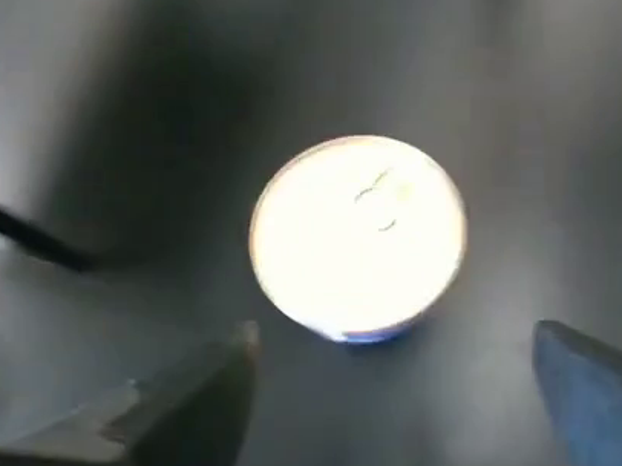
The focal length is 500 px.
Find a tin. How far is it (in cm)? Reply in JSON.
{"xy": [359, 239], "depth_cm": 20.1}
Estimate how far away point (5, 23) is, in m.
0.320
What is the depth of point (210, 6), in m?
0.309
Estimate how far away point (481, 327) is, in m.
0.228
